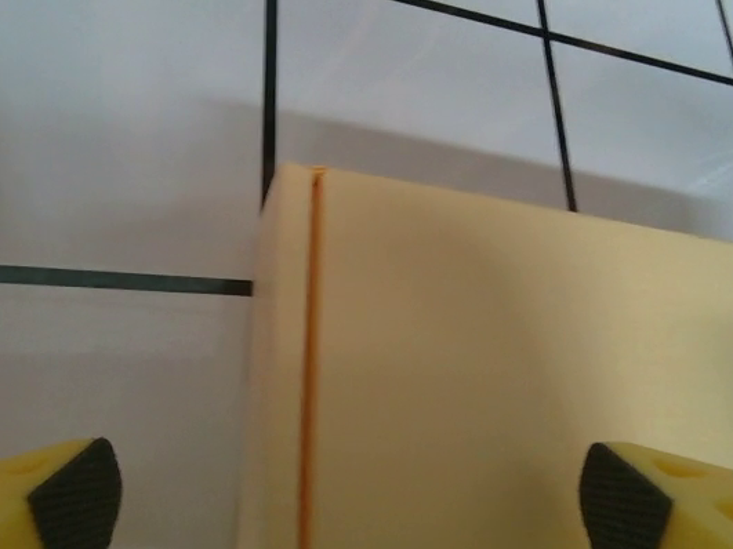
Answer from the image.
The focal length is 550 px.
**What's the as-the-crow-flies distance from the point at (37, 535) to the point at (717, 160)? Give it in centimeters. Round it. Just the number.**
24

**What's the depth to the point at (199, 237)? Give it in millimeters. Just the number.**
131

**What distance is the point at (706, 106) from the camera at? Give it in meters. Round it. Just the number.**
0.22

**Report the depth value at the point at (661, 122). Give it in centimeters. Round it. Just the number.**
21

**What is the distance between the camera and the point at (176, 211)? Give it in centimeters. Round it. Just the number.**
13

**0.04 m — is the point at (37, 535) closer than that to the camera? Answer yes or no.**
No

